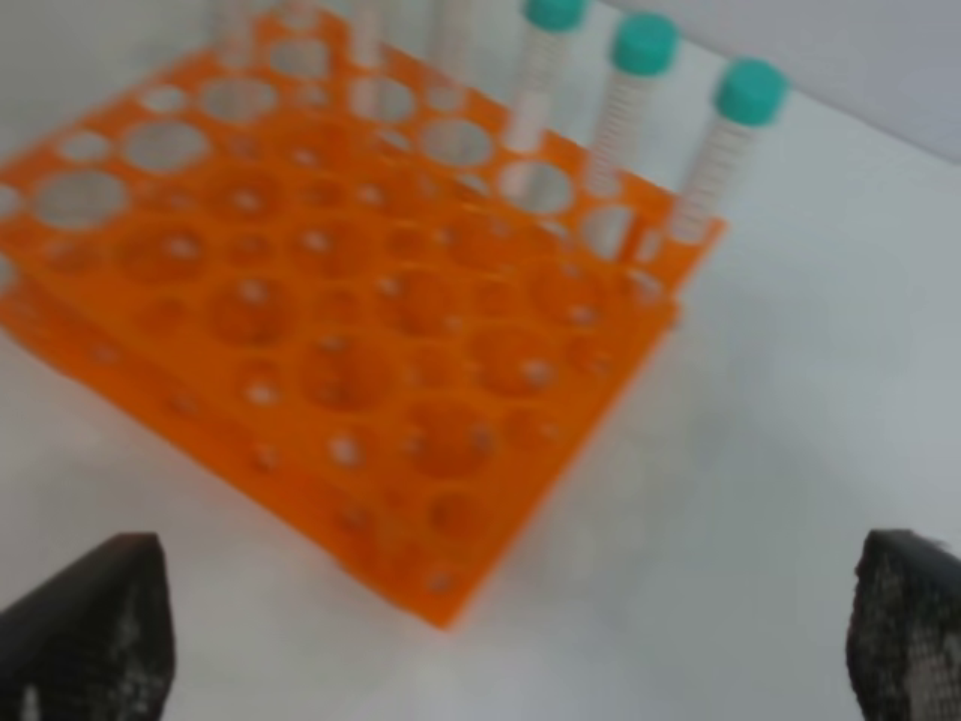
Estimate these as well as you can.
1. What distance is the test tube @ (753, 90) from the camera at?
27.0 cm
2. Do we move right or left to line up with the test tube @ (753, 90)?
right
